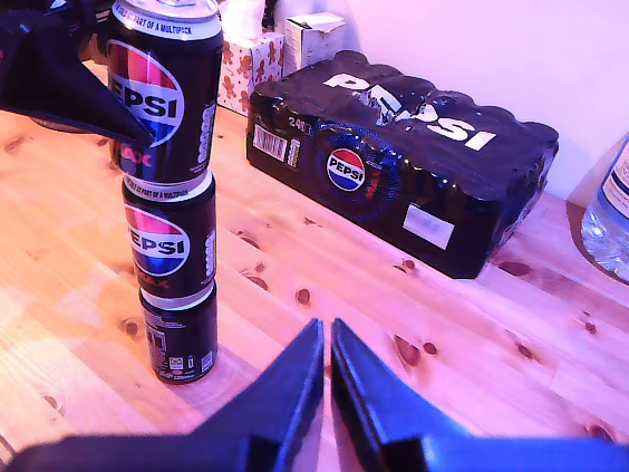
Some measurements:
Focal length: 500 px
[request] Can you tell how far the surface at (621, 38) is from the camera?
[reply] I'd say 63.2 cm.
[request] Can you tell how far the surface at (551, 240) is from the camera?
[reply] I'd say 70.5 cm.
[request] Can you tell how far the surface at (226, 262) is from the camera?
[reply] I'd say 61.2 cm.
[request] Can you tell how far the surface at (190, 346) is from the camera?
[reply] I'd say 44.8 cm.
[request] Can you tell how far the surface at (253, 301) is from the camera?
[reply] I'd say 57.0 cm.
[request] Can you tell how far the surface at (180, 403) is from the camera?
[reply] I'd say 46.9 cm.
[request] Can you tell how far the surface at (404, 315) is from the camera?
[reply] Maybe 57.5 cm.
